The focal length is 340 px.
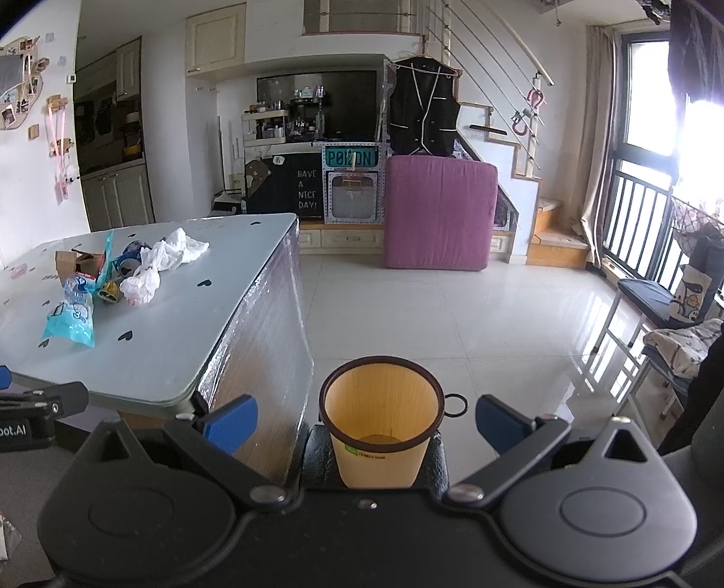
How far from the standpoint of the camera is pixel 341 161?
2137 mm

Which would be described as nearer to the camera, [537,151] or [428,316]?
[428,316]

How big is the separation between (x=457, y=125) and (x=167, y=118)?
212.9 centimetres

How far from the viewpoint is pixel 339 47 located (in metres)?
1.676

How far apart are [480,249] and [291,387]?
1871 mm

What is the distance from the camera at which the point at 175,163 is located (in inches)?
82.18

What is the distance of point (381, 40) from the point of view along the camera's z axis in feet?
5.399

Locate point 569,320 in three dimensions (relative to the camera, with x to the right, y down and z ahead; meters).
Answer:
(1.248, 0.030, 1.866)

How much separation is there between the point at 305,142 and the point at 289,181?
318 mm

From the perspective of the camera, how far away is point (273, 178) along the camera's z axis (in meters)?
2.292

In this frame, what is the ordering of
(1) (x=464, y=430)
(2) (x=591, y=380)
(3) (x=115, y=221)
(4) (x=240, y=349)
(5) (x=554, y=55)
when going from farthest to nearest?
(3) (x=115, y=221) > (5) (x=554, y=55) > (2) (x=591, y=380) > (1) (x=464, y=430) > (4) (x=240, y=349)

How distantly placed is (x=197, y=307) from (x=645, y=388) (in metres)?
1.948

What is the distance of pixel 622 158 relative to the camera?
2.027 m

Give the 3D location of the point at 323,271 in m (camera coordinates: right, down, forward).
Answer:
(-0.330, -0.307, 2.325)

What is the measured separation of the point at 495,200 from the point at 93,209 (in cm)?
343.5

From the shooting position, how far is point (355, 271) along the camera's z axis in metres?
2.335

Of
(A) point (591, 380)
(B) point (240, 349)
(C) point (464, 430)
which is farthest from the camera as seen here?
(A) point (591, 380)

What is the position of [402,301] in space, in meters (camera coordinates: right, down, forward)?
(0.190, -0.079, 2.002)

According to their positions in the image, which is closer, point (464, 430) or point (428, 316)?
point (464, 430)

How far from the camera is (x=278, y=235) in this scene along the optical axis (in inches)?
29.28

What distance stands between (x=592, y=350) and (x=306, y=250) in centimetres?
207.9

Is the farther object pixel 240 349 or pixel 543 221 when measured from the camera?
pixel 543 221

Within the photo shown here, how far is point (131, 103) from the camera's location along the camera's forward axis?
1889 millimetres
